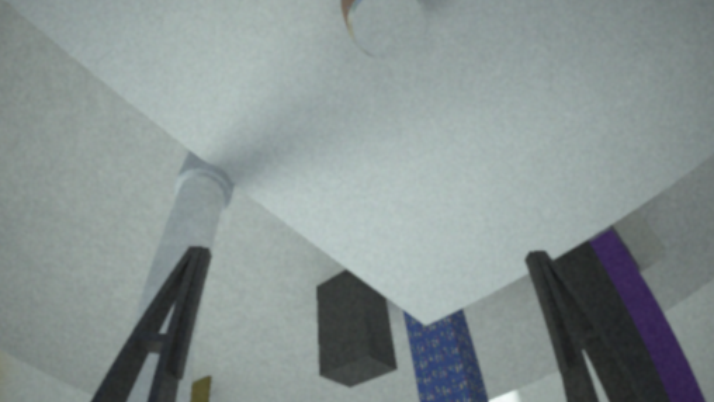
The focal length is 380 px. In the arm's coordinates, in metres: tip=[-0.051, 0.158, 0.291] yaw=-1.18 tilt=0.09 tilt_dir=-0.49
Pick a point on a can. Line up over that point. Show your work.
Can: at (384, 17)
Spot straight below the gripper: (328, 1)
Gap right in the image: about 0.045 m
Gap up in the image: about 0.004 m
Image right, in the arm's axes = (cos(yaw), sin(yaw)) = (cos(-1.18), sin(-1.18)) = (0.381, -0.925)
Image up, in the arm's axes = (-sin(yaw), cos(yaw)) = (0.925, 0.381)
Move = gap right * image right + gap up * image up = 0.045 * (0.381, -0.925) + 0.004 * (0.925, 0.381) = (0.021, -0.040) m
Goal = tip + move = (-0.051, 0.158) + (0.021, -0.040) = (-0.030, 0.118) m
Length of the move = sqrt(0.021^2 + (-0.040)^2) = 0.045 m
Already lined up (within 0.02 m)? 0.045 >= 0.02, so no
